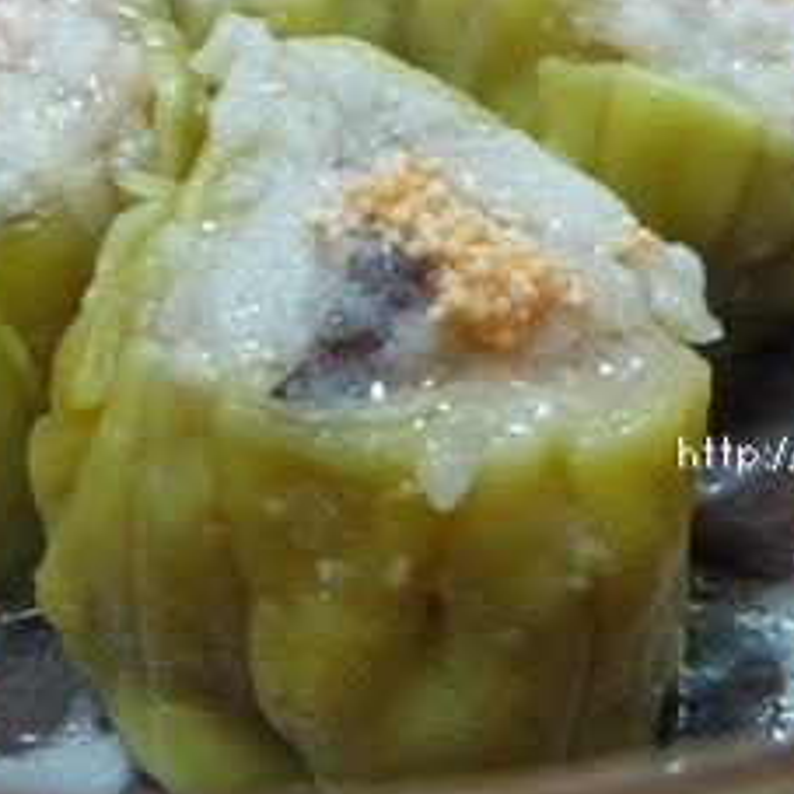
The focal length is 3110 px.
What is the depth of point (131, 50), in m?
0.195
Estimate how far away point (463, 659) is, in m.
0.177
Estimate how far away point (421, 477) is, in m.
0.172
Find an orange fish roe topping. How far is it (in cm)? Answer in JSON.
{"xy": [456, 250], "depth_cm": 17.8}
